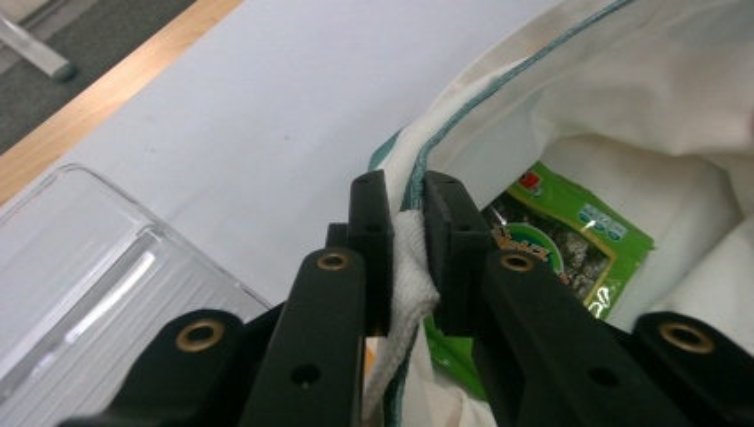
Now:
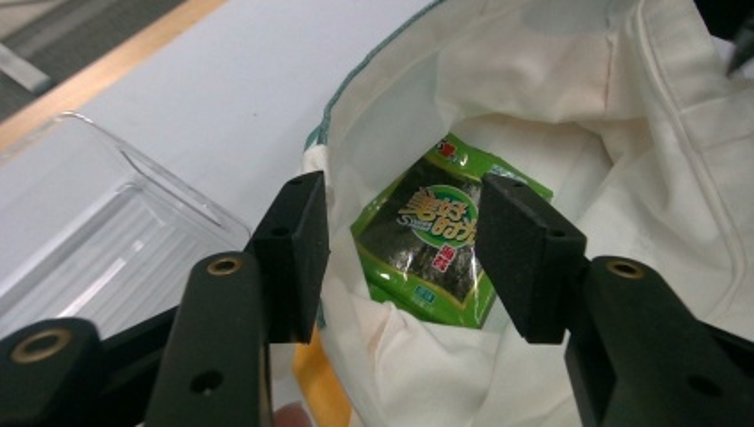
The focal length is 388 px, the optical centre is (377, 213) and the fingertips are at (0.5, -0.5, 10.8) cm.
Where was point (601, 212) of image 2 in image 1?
[717, 271]
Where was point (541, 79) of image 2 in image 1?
[670, 98]
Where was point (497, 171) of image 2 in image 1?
[589, 213]
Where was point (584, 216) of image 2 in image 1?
[692, 273]
